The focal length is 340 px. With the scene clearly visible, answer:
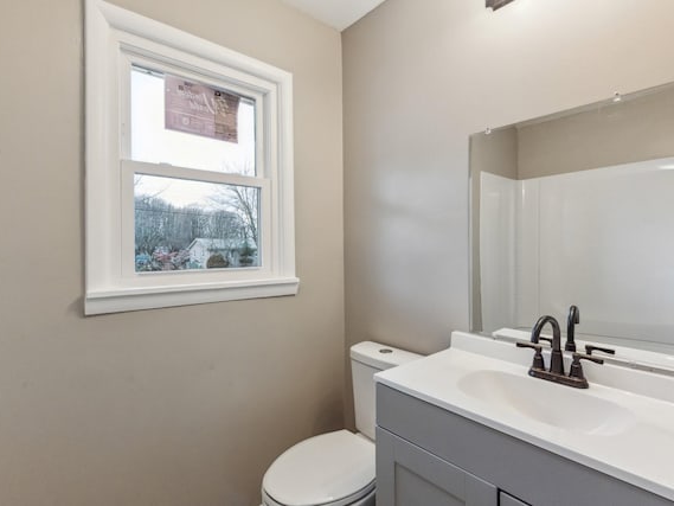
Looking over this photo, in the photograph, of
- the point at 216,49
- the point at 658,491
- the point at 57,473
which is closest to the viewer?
the point at 658,491

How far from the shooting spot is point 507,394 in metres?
1.11

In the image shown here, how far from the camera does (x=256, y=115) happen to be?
1.62 metres

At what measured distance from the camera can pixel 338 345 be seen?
1.86 m

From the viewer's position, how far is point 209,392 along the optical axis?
1.41 m

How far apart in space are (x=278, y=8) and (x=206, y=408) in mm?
1815

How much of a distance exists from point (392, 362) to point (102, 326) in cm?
110

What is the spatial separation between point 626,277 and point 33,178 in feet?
6.02

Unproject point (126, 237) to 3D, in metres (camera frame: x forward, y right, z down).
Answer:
(1.24, -0.77, -0.06)

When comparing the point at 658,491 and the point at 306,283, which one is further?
the point at 306,283

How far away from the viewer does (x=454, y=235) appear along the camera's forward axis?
140cm

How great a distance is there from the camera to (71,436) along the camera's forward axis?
1.12m

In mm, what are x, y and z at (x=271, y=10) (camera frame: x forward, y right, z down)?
(1585, -302, -1125)

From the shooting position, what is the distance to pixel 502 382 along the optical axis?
1126 mm

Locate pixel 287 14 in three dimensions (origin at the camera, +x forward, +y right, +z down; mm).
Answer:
(1641, -239, -1141)

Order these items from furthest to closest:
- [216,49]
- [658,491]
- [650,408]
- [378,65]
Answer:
[378,65] → [216,49] → [650,408] → [658,491]

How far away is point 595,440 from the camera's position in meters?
0.73

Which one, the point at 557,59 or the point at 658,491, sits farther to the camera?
the point at 557,59

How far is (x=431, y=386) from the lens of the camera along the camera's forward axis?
39.7 inches

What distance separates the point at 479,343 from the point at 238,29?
5.36 feet

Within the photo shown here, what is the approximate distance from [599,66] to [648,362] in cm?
87

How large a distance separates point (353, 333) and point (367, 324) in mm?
121

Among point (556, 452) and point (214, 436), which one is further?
point (214, 436)
